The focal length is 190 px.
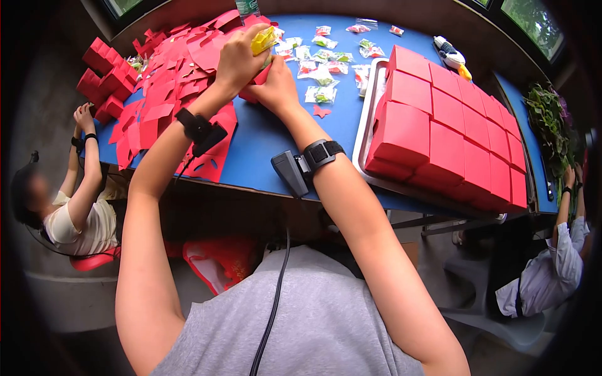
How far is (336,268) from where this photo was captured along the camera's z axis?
0.407 meters

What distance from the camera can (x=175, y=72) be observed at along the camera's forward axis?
357 millimetres

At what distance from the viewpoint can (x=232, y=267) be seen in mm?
741

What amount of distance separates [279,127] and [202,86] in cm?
22.0

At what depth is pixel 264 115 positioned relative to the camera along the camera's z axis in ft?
1.173

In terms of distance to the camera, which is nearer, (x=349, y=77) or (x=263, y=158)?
(x=263, y=158)

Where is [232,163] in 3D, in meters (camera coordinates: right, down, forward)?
(-0.127, -0.027, 0.329)

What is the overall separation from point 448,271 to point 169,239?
5.596ft

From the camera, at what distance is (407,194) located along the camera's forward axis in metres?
0.279

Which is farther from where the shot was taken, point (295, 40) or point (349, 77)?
point (295, 40)

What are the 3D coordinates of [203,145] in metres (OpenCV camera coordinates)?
(-0.172, -0.058, 0.298)

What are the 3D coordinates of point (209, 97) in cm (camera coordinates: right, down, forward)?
(-14.2, -12.2, 24.8)

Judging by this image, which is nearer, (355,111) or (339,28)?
(355,111)

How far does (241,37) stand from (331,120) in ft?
0.709

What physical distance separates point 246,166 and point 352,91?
0.253 metres

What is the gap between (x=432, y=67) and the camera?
26.4 cm

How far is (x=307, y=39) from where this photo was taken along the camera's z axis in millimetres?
414

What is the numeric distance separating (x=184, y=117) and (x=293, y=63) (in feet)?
0.900

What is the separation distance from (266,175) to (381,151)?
18.7cm

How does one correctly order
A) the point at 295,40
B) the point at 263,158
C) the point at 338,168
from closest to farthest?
the point at 338,168 < the point at 263,158 < the point at 295,40

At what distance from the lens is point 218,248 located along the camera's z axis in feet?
2.711

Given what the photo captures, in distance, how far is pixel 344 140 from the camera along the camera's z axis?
1.094 ft

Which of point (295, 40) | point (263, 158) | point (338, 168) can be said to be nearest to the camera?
point (338, 168)
